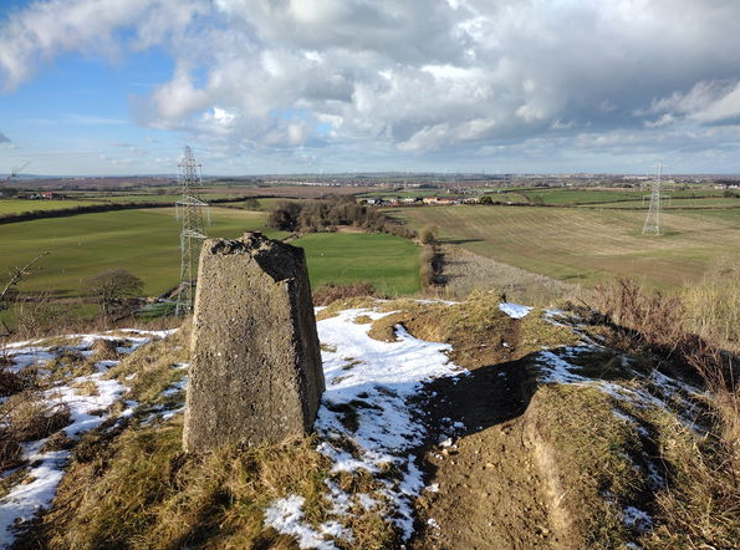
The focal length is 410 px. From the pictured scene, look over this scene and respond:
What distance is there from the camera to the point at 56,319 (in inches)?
938

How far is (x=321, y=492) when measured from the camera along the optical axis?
455cm

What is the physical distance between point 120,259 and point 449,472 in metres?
55.3

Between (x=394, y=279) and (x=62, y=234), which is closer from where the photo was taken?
(x=394, y=279)

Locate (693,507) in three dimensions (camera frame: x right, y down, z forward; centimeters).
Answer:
(350, 251, 447)

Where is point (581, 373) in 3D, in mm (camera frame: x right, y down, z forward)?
(3718, 1739, 7271)

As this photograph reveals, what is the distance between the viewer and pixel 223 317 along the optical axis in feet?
16.8

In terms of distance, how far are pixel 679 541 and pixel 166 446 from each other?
5.78 meters

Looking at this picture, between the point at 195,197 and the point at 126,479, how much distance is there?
27.0 metres

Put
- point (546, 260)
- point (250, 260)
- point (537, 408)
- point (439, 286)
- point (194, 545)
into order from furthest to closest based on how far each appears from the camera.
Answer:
1. point (546, 260)
2. point (439, 286)
3. point (537, 408)
4. point (250, 260)
5. point (194, 545)

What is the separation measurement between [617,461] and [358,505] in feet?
10.1

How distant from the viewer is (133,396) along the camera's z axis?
732 centimetres

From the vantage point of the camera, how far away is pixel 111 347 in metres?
11.8

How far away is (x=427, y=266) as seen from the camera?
45.6 meters

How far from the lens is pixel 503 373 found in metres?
7.68

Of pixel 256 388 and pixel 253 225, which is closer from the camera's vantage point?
pixel 256 388

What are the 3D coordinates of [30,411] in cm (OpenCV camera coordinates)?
(-518, 208, 633)

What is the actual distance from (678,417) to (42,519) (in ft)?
27.6

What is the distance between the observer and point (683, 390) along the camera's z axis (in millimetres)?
7662

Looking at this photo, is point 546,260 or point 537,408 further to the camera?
point 546,260

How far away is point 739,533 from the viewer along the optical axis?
4.05 metres

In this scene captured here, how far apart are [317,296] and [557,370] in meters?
15.1

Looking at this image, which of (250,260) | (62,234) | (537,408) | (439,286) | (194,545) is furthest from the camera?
(62,234)
